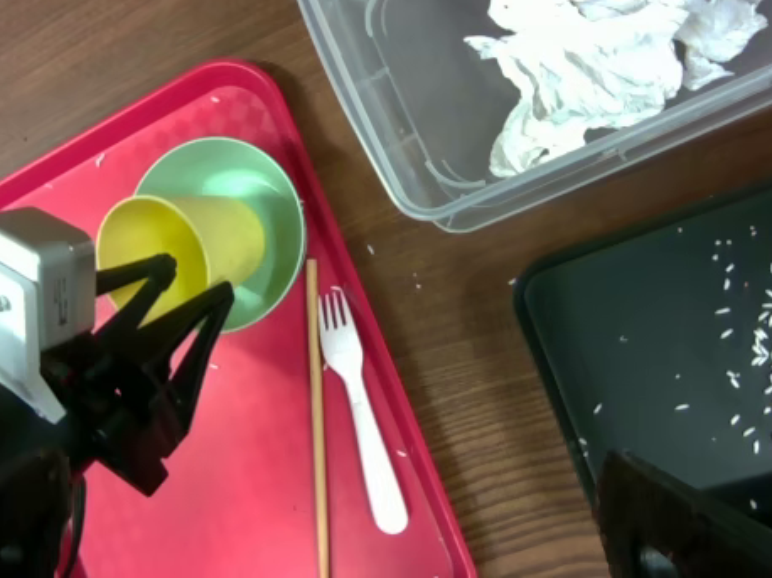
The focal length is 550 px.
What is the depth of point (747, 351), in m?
0.304
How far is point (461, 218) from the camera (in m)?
0.333
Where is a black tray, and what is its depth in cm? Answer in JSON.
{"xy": [619, 299], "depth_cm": 32.0}
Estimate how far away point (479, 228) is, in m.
0.341
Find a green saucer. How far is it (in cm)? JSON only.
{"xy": [214, 165], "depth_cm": 34.2}
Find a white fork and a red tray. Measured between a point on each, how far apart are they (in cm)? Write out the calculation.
White fork: pixel (343, 351), depth ≈ 35.2 cm
Red tray: pixel (223, 524), depth ≈ 38.4 cm
Difference across the image ≈ 15.2 cm
Depth difference = 38.4 − 35.2 = 3.2 cm
Total distance = √(difference across the image² + depth difference²) = √(15.2² + 3.2²) = 15.5 cm
